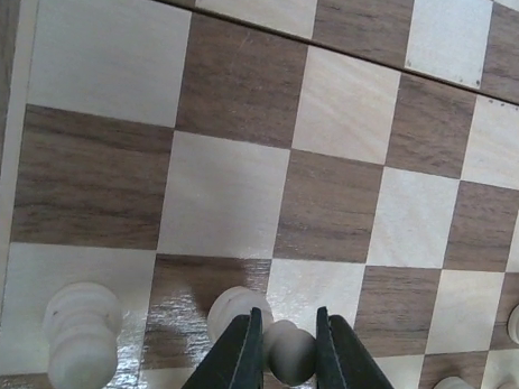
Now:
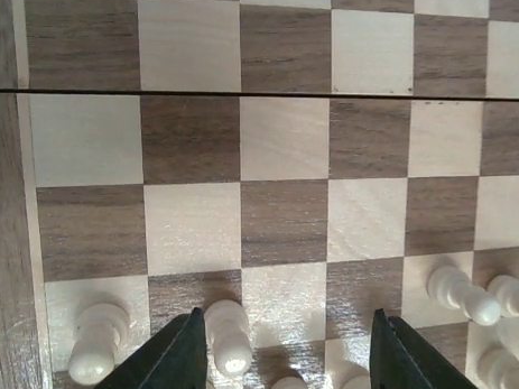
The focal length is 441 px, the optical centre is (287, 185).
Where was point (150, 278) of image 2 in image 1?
[159, 256]
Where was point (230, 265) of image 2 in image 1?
[260, 252]
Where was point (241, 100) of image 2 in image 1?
[310, 50]
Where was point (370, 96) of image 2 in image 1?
[439, 80]
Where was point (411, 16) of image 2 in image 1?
[491, 3]
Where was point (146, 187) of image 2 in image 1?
[176, 134]
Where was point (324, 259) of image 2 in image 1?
[364, 260]
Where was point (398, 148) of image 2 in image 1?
[457, 145]
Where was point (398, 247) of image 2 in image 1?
[438, 257]
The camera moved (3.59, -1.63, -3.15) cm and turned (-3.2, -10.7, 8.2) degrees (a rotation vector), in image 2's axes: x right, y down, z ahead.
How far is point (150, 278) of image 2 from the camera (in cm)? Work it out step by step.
Match in image 1: (159, 256)
Lens distortion: small
Corrected for the turn = (159, 256) rotated by (3.2, 10.7, -8.2) degrees = (254, 240)
Disparity in x = 254 - 150 = 104 px
Pixels from centre = 254 - 287 = -33 px
Depth = (focal length * move right - pixels from centre * move ahead) / disparity = (441 * 3.59 - (-33) * (-3.15)) / 104 = (1583.19 - 103.95) / 104 = 1479.24 / 104 = 14.2 cm
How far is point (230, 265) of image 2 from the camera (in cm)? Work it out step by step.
Match in image 1: (260, 252)
Lens distortion: small
Corrected for the turn = (260, 252) rotated by (3.2, 10.7, -8.2) degrees = (350, 225)
Disparity in x = 350 - 230 = 120 px
Pixels from centre = 350 - 287 = 63 px
Depth = (focal length * move right - pixels from centre * move ahead) / disparity = (441 * 3.59 - 63 * (-3.15)) / 120 = (1583.19 - (-198.45)) / 120 = 1781.64 / 120 = 14.8 cm
